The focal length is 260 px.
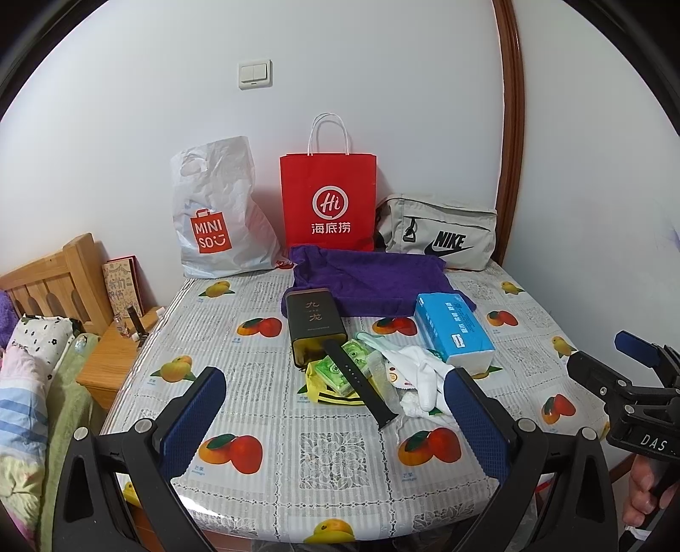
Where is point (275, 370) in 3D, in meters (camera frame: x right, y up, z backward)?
(-0.092, -0.114, -0.380)

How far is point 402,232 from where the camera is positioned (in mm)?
642

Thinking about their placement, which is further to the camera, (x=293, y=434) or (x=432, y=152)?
(x=432, y=152)

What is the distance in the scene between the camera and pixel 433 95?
559mm

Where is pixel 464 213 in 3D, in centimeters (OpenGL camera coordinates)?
(35.0, 22.2, -62.5)

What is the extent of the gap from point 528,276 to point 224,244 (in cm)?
90.0

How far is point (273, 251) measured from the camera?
0.63 metres

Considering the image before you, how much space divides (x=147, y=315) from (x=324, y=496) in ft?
2.79

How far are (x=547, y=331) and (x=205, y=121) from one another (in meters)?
1.00

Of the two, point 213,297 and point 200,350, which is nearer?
point 200,350

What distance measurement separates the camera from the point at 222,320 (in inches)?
18.58

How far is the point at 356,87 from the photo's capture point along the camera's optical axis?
53.8cm

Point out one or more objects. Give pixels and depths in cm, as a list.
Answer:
- table [340, 475]: 24.4 cm
- dark tin [312, 322]: 37.6 cm
- black watch strap [361, 382]: 30.9 cm

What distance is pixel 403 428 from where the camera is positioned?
0.29 meters

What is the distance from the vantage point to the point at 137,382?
12.62 inches

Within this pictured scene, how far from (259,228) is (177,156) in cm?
26.1

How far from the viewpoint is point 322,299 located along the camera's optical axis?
425 mm

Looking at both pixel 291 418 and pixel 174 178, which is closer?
pixel 291 418
